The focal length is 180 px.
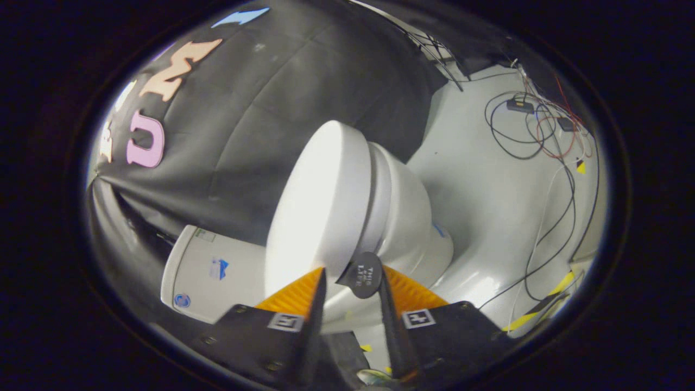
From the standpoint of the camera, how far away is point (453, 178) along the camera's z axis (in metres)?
0.564

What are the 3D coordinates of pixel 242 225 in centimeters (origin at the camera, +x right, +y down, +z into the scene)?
(-55.0, 13.2, 76.1)

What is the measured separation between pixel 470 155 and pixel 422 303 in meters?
0.647

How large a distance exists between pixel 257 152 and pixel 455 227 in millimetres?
753

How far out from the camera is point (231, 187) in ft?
2.067

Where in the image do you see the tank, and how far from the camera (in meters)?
[212,271], 0.314 meters

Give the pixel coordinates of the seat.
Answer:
(383, 195)

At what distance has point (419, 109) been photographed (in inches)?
26.11

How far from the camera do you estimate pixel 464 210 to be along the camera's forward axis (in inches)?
19.19

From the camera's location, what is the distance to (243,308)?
0.063 m

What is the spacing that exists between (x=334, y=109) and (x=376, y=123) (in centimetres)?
17.7

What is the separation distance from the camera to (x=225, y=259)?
37.5 cm

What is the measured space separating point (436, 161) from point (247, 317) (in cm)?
76.0

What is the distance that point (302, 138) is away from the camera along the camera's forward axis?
1.967 feet

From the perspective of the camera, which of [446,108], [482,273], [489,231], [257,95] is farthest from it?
[446,108]

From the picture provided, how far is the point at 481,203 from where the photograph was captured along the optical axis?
0.444m

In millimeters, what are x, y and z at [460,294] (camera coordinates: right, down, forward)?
(301, 295, 365)

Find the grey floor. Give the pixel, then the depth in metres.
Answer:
(488,207), 0.419 metres

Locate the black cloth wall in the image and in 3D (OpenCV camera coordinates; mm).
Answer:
[260, 120], at (-327, -336, 509)

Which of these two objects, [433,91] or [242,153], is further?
[433,91]

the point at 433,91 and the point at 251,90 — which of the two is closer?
the point at 251,90
